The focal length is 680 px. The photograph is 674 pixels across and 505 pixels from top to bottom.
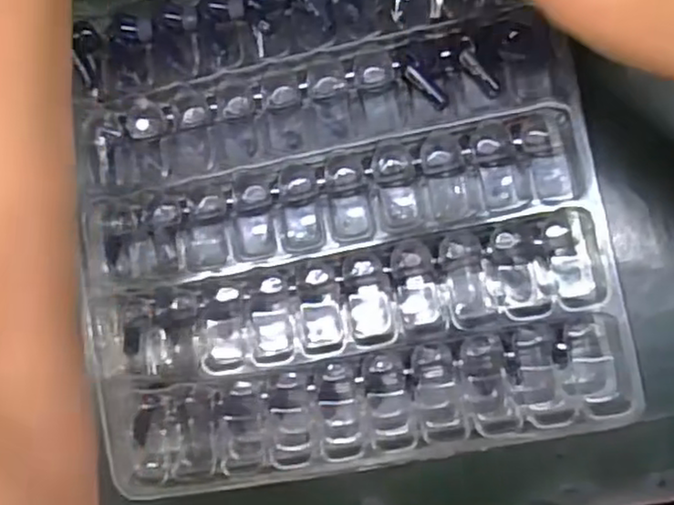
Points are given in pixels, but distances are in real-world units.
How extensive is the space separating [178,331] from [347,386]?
9.3cm

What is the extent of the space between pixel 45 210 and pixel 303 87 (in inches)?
5.59

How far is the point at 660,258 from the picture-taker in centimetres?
35.8

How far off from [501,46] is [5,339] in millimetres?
246

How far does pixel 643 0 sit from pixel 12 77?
23.2 cm

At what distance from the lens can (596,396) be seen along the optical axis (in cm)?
33.0

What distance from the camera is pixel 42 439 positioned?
0.23m

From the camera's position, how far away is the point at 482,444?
1.041 feet

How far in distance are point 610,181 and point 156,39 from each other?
0.25 m

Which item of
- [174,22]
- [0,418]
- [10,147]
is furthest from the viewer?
[174,22]

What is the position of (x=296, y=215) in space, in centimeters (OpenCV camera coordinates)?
(-2.1, -1.9, 34.1)

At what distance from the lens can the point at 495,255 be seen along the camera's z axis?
13.77 inches

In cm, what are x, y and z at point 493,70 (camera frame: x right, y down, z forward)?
(7.4, -8.7, 32.3)

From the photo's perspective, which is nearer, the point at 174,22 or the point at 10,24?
the point at 10,24

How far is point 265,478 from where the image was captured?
0.33 meters

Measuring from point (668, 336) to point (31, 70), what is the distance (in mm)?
331

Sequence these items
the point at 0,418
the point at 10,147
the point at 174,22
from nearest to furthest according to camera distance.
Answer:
the point at 0,418, the point at 10,147, the point at 174,22

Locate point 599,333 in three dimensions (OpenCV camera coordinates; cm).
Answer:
(12.6, 3.8, 33.7)

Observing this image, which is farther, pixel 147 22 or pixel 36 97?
pixel 147 22

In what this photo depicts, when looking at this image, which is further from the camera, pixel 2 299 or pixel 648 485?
pixel 648 485

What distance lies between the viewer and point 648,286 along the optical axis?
363mm

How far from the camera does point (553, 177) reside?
0.33m

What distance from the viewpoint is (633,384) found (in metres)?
0.31
